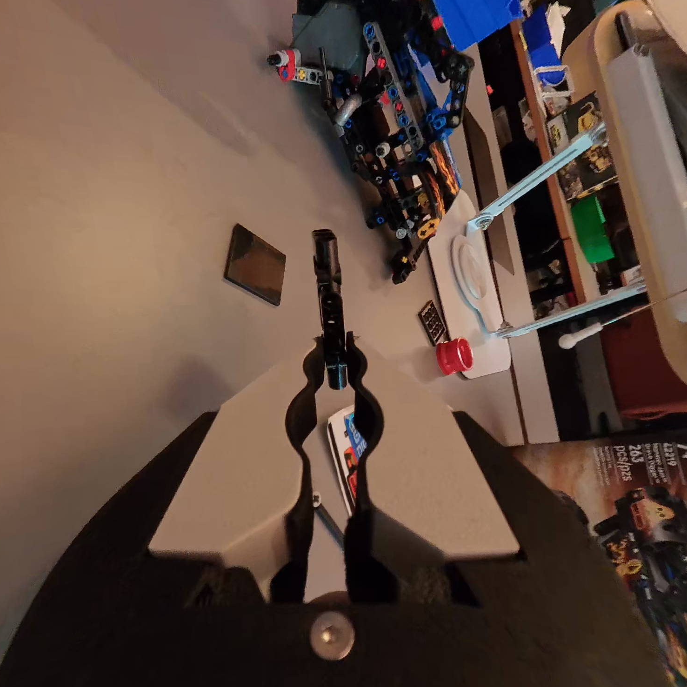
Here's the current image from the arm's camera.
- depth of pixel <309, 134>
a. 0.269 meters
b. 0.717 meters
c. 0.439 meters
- a.
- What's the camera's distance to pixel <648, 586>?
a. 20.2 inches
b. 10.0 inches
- b.
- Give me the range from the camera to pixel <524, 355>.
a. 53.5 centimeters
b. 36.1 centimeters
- a.
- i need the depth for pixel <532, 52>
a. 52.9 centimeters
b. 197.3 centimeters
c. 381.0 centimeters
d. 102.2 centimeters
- b.
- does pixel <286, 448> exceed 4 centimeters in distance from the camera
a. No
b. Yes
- b.
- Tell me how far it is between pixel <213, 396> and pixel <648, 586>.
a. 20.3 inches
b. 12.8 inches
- b.
